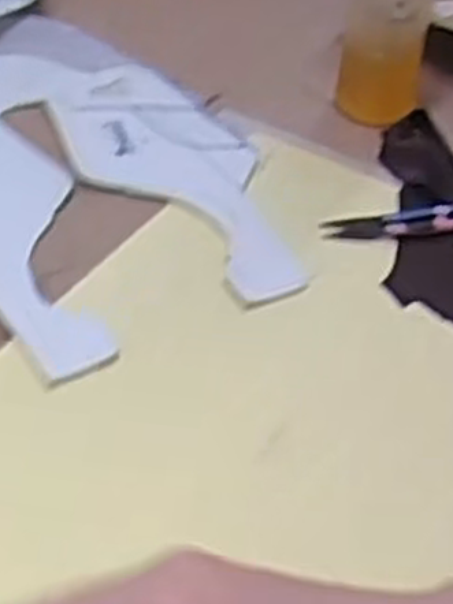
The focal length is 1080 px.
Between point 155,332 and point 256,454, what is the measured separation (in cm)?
8.0

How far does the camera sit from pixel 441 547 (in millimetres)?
449

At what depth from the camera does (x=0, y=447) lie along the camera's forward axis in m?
0.464

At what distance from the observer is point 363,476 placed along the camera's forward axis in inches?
18.46

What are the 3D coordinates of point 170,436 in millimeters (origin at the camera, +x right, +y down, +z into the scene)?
(-24, 57, 476)

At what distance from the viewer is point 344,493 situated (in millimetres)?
461

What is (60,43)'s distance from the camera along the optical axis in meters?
0.674

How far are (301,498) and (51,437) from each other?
109 millimetres

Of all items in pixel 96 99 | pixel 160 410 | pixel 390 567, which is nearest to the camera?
pixel 390 567

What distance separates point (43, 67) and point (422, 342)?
0.298 meters

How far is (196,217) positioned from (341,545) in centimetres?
20.0

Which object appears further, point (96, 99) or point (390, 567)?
point (96, 99)

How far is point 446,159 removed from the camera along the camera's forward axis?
61.3 centimetres

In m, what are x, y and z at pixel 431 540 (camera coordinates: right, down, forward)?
(0.082, 0.094, 0.450)

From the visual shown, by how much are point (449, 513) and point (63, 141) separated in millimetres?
303

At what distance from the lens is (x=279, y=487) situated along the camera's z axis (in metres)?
0.462

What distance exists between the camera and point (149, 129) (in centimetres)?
62.8

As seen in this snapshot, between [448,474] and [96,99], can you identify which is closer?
[448,474]

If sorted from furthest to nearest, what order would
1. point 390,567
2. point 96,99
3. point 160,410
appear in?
point 96,99, point 160,410, point 390,567

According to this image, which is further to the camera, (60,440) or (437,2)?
(437,2)

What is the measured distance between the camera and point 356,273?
0.552 m

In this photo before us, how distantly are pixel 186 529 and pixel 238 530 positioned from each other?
0.068 ft

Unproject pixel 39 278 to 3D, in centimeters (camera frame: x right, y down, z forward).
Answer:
(-9.4, -1.2, 54.1)
